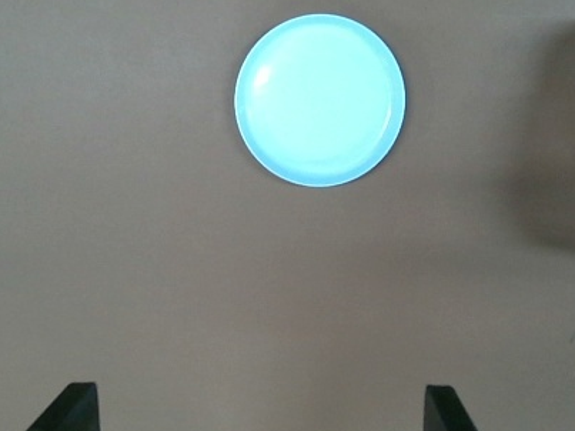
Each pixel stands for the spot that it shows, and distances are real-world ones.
Question: Between point (150, 418) and point (508, 2), what's the distance?
Answer: 651 millimeters

Question: What is the distance between point (535, 344) and point (418, 371), measured point to point?
Answer: 144 millimeters

Question: From where this photo was taken, how far away is point (418, 371)?
Answer: 675 millimeters

Question: Distance between point (545, 129) and point (27, 286) please
Answer: 638 millimeters

Question: depth of point (535, 344)
Answer: 660 millimeters

Question: Can you tell me whether point (508, 2) or point (150, 418) is closer to the camera?
Answer: point (508, 2)

Question: Could you check if point (27, 286) is closer to the camera than 1000 millimeters? (Y/N)
Answer: Y

